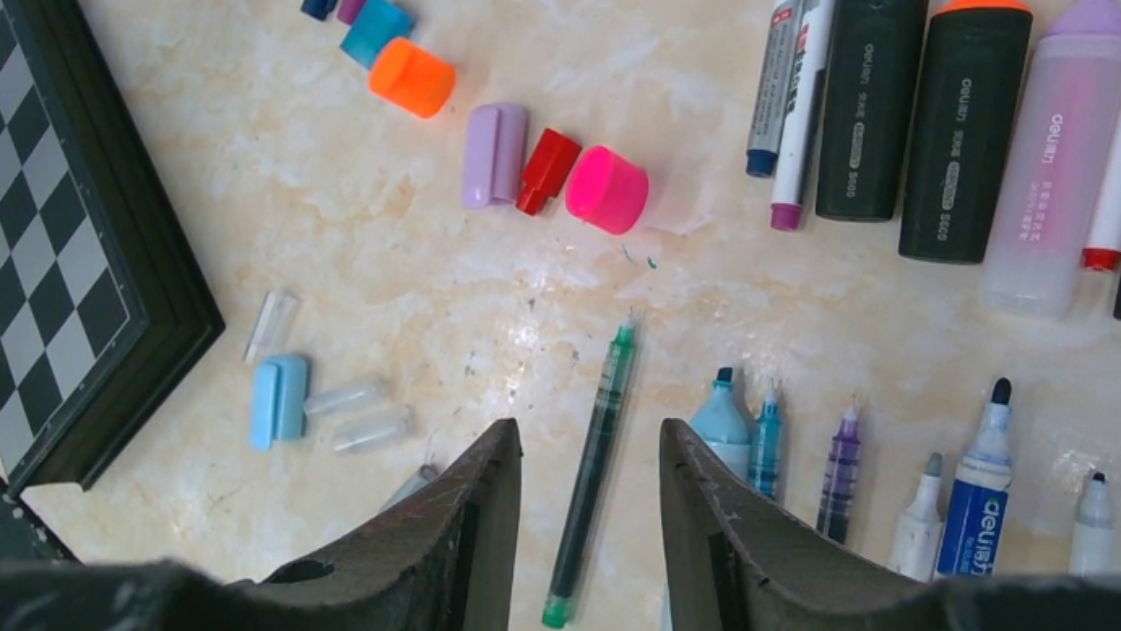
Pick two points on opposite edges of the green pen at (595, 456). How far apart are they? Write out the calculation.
Actual size: about 12.1 cm
Edge pixels: (554, 628), (631, 314)
Size in the image = sqrt((631 - 554)^2 + (628 - 314)^2) = 323 px
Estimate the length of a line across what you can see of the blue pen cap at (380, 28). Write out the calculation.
Actual size: about 3.0 cm
Edge pixels: (359, 62), (395, 5)
Size in the image = sqrt((395 - 359)^2 + (62 - 5)^2) = 67 px
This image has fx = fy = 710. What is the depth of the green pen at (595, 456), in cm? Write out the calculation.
Distance = focal length * actual size / size in the image = 710 * 12.1 / 323 = 26.6 cm
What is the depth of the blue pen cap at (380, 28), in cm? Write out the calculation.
Distance = focal length * actual size / size in the image = 710 * 3.0 / 67 = 31.8 cm
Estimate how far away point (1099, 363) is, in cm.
19.8
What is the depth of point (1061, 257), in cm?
19.4
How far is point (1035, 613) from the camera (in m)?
0.03
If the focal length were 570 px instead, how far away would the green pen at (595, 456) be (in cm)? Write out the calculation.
Distance = focal length * actual size / size in the image = 570 * 12.1 / 323 = 21.4 cm
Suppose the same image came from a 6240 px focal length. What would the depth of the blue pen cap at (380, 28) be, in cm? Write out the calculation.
Distance = focal length * actual size / size in the image = 6240 * 3.0 / 67 = 279.4 cm
